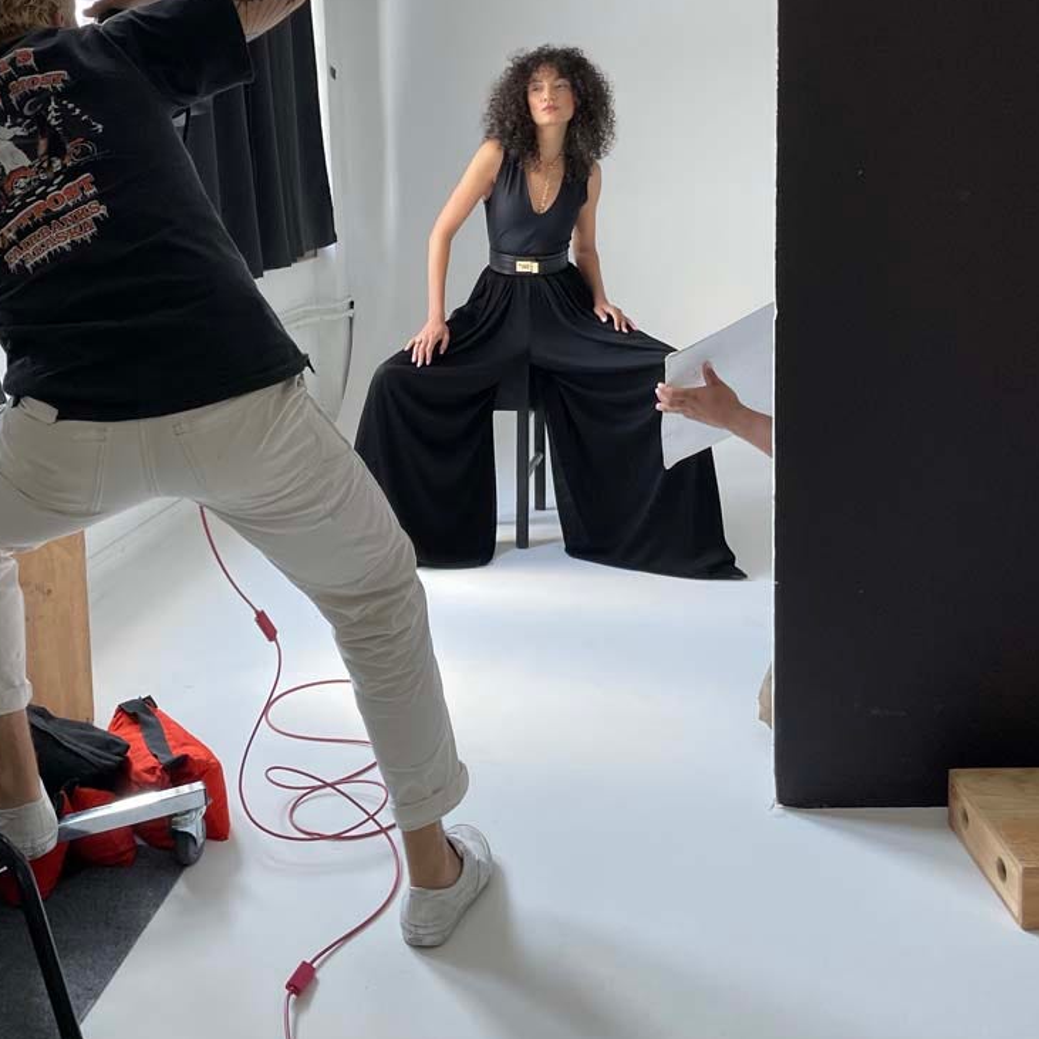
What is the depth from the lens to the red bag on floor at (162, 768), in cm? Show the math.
Edges: (127, 700), (166, 848)
Physical size across the view: about 21.7 cm
Size in pixels = sqrt((166 - 127)^2 + (848 - 700)^2) = 153 px
Focal length: about 1210 px
Depth = focal length * physical size / size in pixels = 1210 * 21.7 / 153 = 171.6 cm
